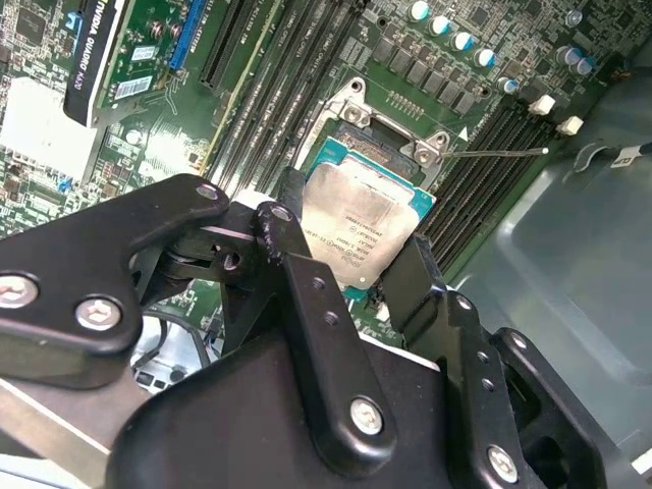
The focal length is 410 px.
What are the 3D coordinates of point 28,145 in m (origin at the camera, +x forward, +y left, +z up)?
(0.213, 0.158, 0.052)

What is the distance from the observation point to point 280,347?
76 millimetres

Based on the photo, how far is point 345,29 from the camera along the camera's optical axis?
19.9 centimetres

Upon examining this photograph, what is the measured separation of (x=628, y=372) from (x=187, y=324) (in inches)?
9.17

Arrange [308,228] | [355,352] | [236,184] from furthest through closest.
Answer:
[236,184]
[308,228]
[355,352]

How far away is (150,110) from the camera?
216mm

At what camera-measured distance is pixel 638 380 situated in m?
0.14

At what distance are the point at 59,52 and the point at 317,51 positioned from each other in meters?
0.13

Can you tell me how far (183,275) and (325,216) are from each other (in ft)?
0.19

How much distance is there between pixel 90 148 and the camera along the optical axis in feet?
0.71

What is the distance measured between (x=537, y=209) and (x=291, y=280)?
0.20m

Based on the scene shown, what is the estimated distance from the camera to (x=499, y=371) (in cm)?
9.4

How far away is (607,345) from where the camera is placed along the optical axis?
15.3 centimetres

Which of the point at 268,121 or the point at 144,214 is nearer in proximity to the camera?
the point at 144,214

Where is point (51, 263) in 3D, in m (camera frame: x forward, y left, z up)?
(0.065, 0.045, -0.004)

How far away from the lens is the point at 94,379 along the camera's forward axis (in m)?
0.06

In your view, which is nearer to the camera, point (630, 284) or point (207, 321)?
point (630, 284)

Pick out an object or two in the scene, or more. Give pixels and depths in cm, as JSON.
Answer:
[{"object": "cpu", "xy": [366, 218], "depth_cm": 14.5}]
